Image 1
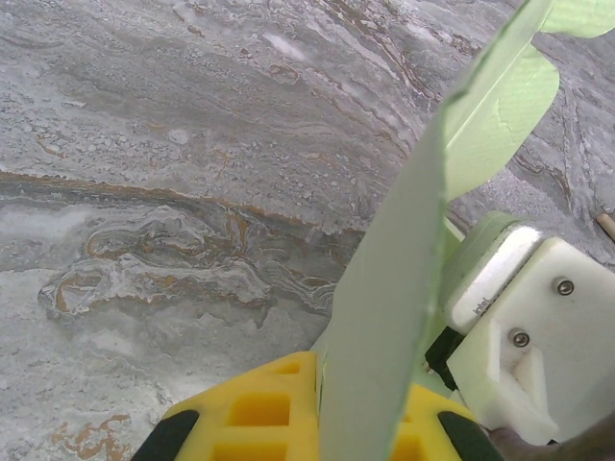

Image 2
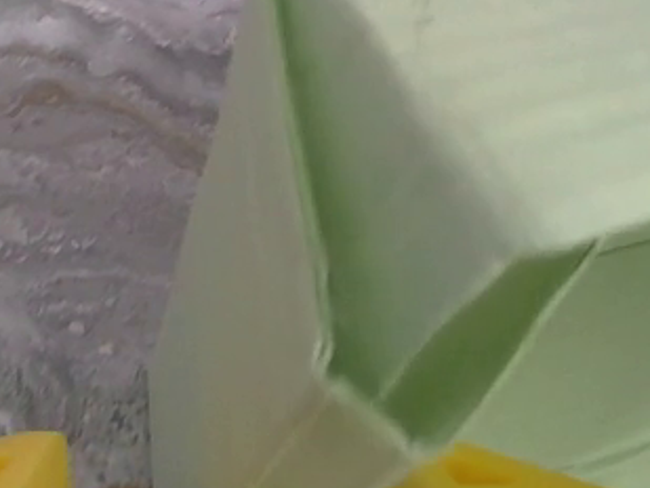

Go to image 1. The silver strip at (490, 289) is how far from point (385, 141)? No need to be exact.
approx 188 millimetres
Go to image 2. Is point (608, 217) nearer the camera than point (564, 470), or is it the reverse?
Point (608, 217) is closer to the camera.
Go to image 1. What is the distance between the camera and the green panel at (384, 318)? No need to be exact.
59 millimetres.
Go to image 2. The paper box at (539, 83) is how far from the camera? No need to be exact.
Roughly 61 millimetres.
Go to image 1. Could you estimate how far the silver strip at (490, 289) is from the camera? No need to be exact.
Roughly 116 millimetres from the viewpoint.
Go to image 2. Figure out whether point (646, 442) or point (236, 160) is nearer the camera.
Point (236, 160) is closest.
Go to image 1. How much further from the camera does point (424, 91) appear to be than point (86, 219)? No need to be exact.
Around 144 millimetres deeper.
